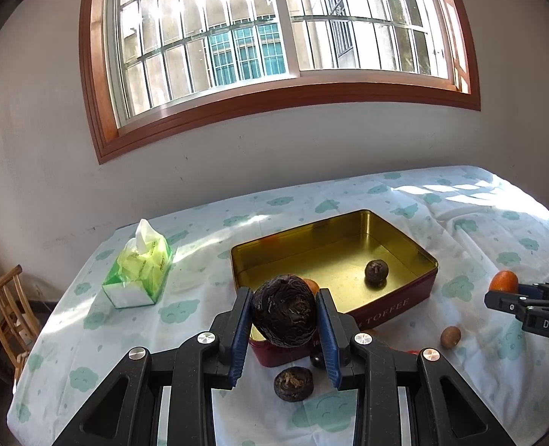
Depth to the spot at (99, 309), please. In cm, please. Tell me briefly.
32.0cm from the camera.
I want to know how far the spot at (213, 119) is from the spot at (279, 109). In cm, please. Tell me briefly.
That's roughly 20.6cm.
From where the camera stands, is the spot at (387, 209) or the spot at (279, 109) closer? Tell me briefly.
The spot at (387, 209) is the nearer one.
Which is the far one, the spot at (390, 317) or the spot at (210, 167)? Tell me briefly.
The more distant is the spot at (210, 167).
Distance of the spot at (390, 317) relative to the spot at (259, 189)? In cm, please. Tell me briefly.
61.5cm or so.
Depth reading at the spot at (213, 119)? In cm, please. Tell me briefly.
I'd estimate 65.5cm.
